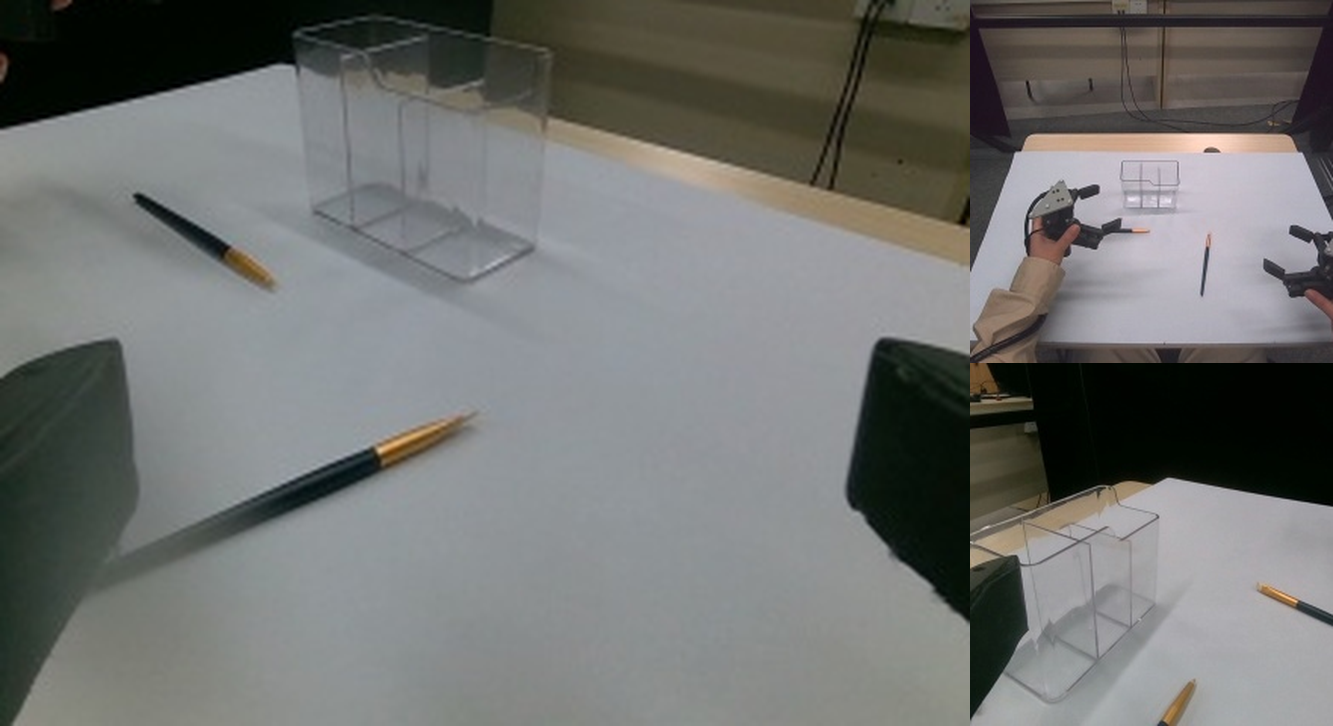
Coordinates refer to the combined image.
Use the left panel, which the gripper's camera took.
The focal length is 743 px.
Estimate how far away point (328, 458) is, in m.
0.255
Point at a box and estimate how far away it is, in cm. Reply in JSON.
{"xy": [423, 148], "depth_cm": 33.6}
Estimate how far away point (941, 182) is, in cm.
130.5
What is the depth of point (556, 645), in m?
0.193
